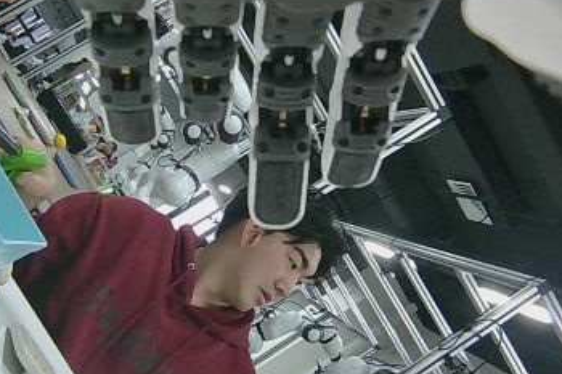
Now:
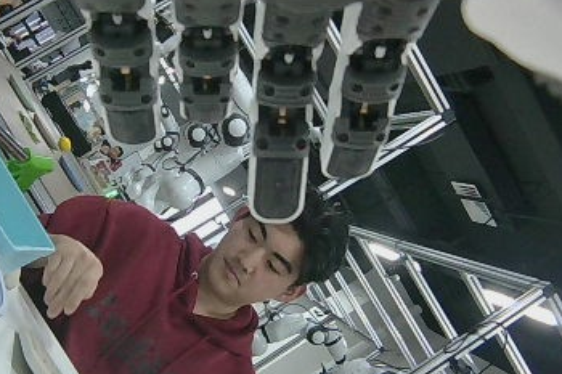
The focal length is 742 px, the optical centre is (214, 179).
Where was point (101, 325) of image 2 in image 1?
[97, 318]
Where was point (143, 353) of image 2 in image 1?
[137, 350]
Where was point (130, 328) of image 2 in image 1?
[124, 324]
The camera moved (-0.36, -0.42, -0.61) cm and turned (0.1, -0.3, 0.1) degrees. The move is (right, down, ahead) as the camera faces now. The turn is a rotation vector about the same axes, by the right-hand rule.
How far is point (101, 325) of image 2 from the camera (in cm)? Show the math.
Match in image 1: (97, 318)
Lens distortion: small
With the camera's turn undone = (97, 318) rotated by (-0.1, 0.3, -0.1) degrees = (101, 319)
Shift in y = 319 − 325 = -6 px, too small to triangulate
Depth by eye ≈ 126.6 cm
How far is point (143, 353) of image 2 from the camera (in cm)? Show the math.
Match in image 1: (137, 350)
Lens distortion: small
With the camera's turn undone = (137, 350) rotated by (-0.1, 0.3, -0.1) degrees = (141, 351)
Shift in x = 141 − 143 = -2 px, too small to triangulate
Depth by eye ≈ 127.9 cm
